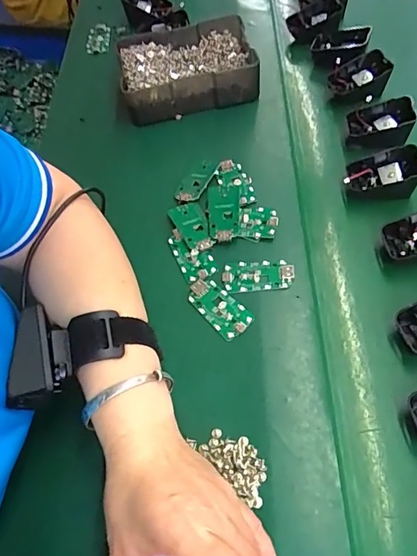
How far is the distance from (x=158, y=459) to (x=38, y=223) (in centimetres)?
18.0

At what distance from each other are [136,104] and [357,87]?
0.845 ft

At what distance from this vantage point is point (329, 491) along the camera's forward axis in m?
0.299

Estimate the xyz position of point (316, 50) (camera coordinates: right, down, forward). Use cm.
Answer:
(14.0, -29.4, 59.1)

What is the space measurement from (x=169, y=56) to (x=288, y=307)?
37.6 centimetres

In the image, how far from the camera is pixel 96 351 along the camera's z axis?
0.291 m

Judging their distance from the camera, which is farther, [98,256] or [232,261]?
[232,261]

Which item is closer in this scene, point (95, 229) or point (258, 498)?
point (258, 498)

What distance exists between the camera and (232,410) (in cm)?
34.2

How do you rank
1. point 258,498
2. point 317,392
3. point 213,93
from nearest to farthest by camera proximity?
point 258,498 < point 317,392 < point 213,93

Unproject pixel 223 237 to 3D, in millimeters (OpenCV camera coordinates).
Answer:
(14, -38, 426)

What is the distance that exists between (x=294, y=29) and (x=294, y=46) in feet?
0.067

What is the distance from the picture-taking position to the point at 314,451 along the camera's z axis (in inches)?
12.43

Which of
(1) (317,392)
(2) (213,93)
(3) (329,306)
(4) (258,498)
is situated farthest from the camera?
(2) (213,93)

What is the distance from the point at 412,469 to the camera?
0.318 meters

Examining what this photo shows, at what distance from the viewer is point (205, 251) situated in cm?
42.7

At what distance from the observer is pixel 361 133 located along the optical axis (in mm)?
494

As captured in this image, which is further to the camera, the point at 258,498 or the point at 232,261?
the point at 232,261

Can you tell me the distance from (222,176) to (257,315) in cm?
17.1

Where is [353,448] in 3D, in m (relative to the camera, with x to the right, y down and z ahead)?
(0.111, 0.130, 0.326)

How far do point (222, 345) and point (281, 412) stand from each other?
0.076 m

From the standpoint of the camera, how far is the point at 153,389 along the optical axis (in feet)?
0.954

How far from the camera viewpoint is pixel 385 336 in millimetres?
376
